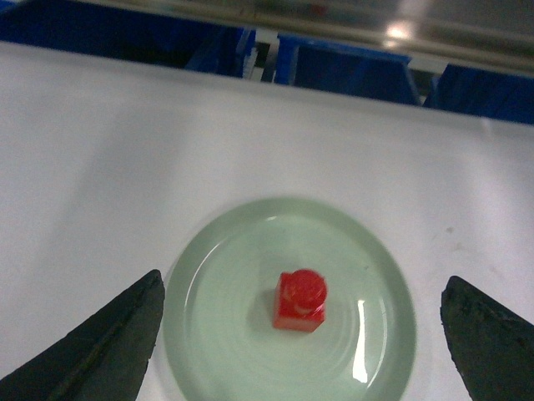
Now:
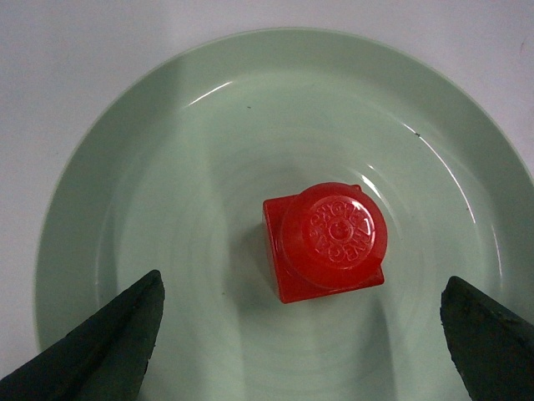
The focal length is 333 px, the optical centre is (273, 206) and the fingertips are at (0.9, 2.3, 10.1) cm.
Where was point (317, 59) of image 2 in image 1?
[323, 216]
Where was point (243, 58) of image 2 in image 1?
[287, 207]
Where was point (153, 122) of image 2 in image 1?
[236, 225]
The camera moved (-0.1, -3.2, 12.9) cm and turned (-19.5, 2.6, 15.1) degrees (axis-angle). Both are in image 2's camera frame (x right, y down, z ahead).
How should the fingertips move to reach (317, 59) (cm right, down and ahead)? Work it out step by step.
Match in image 1: (323, 216)
Lens distortion: small
With the camera's turn undone = (323, 216) rotated by (19.5, -2.6, -15.1) degrees = (295, 88)
Shift in y = 88 − 59 = 29 px
Pixels from centre = 88 − 206 = -118 px
Depth = (focal length × move down − pixels from centre × move ahead) ÷ shift = (333 × (-3.2) − (-118) × 12.9) ÷ 29 = (-1065.6 − (-1522.2)) ÷ 29 = 456.6 ÷ 29 = 15.7 cm
Right of the camera = (x − centre x) × depth ÷ focal length = (317 − 273) × 15.7 ÷ 333 = 2.1 cm
Down from the camera = (y − centre y) × depth ÷ focal length = (59 − 206) × 15.7 ÷ 333 = -6.9 cm
Offset = (right, down, depth) − fingertips = (2.1, -6.9, 15.7) − (0.9, 2.3, 10.1) = (1.2, -9.2, 5.6) cm
If I closed now, would that point be between the fingertips? no
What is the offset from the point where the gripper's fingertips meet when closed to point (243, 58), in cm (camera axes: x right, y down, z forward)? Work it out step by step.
Match in image 1: (287, 207)
Lens distortion: small
With the camera's turn undone = (287, 207) rotated by (19.5, -2.6, -15.1) degrees = (256, 89)
Shift in y = 89 − 58 = 31 px
Pixels from centre = 89 − 206 = -117 px
Depth = (focal length × move down − pixels from centre × move ahead) ÷ shift = (333 × (-3.2) − (-117) × 12.9) ÷ 31 = (-1065.6 − (-1509.3)) ÷ 31 = 443.7 ÷ 31 = 14.3 cm
Right of the camera = (x − centre x) × depth ÷ focal length = (243 − 273) × 14.3 ÷ 333 = -1.3 cm
Down from the camera = (y − centre y) × depth ÷ focal length = (58 − 206) × 14.3 ÷ 333 = -6.4 cm
Offset = (right, down, depth) − fingertips = (-1.3, -6.4, 14.3) − (0.9, 2.3, 10.1) = (-2.2, -8.7, 4.2) cm
If I closed now, would that point be between the fingertips? no
